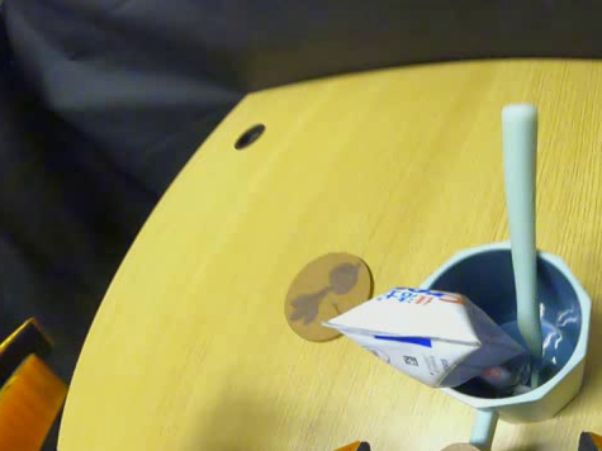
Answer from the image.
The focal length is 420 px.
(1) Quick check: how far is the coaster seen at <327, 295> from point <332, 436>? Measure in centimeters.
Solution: Estimated: 13 cm.
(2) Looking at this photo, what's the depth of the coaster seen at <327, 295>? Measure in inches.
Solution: 13 in from the camera.
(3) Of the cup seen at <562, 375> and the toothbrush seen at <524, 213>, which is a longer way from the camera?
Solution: The toothbrush, by depth.
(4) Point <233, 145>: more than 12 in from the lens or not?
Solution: yes
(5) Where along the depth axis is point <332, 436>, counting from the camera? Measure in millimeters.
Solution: About 253 mm from the camera.
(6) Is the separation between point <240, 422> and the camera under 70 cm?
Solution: yes
